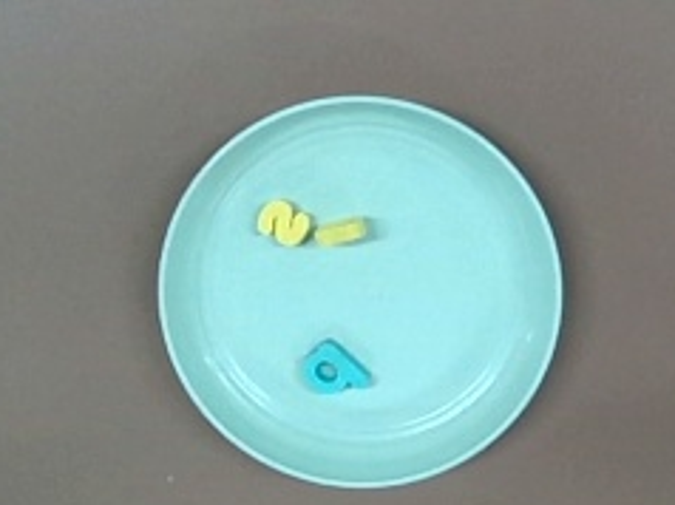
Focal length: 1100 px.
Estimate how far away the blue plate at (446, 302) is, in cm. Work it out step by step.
Real size ≈ 19.7 cm
Edges: (160, 292), (560, 292)
Size in pixels = 560 − 160 = 400 px
Depth = focal length × real size ÷ size in pixels = 1100 × 19.7 ÷ 400 = 54.2 cm
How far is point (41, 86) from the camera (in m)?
0.545
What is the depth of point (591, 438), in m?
0.583
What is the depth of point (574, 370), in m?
0.575
